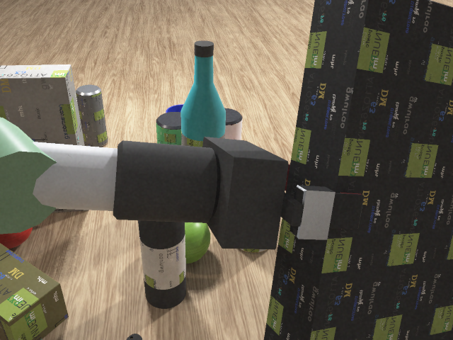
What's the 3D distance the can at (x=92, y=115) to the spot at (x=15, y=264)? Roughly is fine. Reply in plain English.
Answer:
The direct distance between the can at (x=92, y=115) and the spot at (x=15, y=264) works out to 0.42m.
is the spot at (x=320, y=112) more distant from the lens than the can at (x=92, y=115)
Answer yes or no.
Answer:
no
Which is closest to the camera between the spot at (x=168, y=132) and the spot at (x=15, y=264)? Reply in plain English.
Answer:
Between the spot at (x=168, y=132) and the spot at (x=15, y=264), the one closer to the camera is the spot at (x=15, y=264).
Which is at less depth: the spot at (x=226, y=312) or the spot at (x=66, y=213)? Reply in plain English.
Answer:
Measured from the camera, the closer of the spot at (x=226, y=312) and the spot at (x=66, y=213) is the spot at (x=226, y=312).
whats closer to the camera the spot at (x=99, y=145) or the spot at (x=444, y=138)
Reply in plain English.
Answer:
Of the spot at (x=99, y=145) and the spot at (x=444, y=138), nearest the camera position is the spot at (x=444, y=138).
